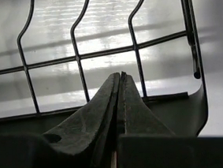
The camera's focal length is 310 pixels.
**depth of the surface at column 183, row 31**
18.5 cm.

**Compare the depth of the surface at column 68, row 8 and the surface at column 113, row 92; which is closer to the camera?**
The surface at column 113, row 92.

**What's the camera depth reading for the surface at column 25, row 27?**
21.1 cm.

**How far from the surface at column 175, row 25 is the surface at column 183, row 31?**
0.6 cm.

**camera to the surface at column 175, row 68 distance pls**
19.5 cm.

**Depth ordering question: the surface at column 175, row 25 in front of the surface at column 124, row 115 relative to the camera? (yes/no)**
No.

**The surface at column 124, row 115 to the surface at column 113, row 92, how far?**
2.5 cm.

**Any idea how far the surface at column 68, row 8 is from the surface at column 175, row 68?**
7.9 cm.

